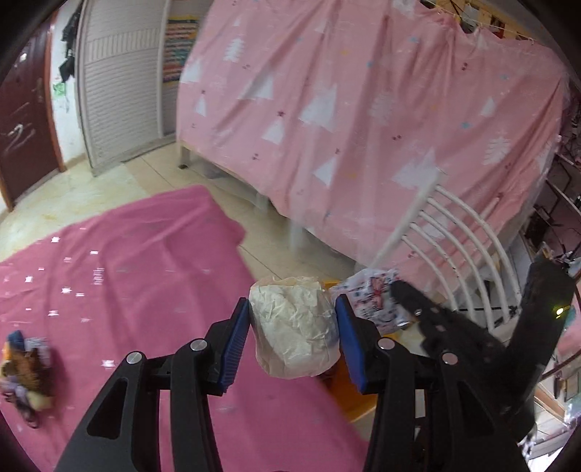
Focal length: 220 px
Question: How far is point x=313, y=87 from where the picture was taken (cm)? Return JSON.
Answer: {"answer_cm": 80.7}

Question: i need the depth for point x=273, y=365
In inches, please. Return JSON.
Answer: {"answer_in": 3.9}

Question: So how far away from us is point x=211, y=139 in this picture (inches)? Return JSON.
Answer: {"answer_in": 46.8}

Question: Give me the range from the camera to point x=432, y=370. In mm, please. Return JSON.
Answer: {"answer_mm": 63}

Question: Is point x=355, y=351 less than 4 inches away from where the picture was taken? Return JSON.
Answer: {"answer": true}

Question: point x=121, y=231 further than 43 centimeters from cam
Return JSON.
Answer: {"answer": false}

